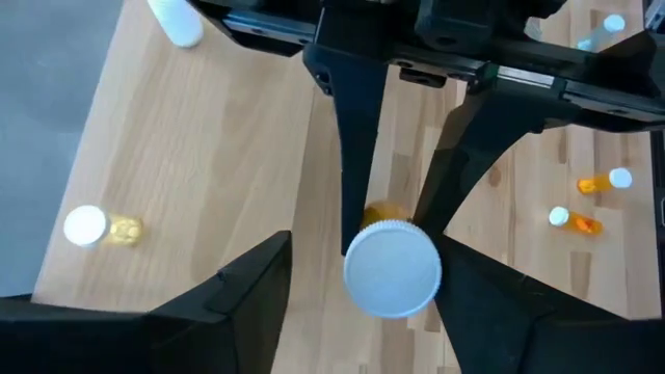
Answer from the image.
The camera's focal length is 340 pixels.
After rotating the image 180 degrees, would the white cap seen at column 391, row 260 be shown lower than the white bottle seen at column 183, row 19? no
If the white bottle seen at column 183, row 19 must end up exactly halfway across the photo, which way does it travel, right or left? right
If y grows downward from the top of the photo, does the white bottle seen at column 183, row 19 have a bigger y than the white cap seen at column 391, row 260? no
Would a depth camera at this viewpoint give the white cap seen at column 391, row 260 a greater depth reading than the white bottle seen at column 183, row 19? no
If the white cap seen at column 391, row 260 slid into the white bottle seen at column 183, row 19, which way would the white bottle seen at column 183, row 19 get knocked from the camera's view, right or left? left
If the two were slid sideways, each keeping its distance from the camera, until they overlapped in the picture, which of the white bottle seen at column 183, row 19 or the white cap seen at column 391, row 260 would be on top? the white cap
